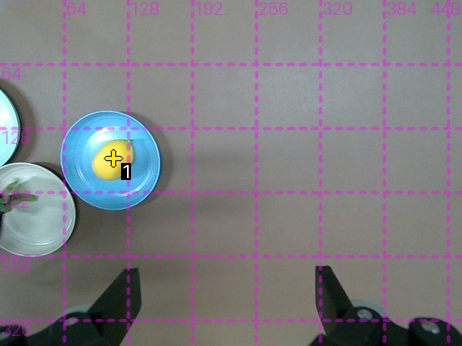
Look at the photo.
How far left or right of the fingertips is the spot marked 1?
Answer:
left 0.23 metres
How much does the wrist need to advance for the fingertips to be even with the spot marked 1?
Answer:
0.37 metres
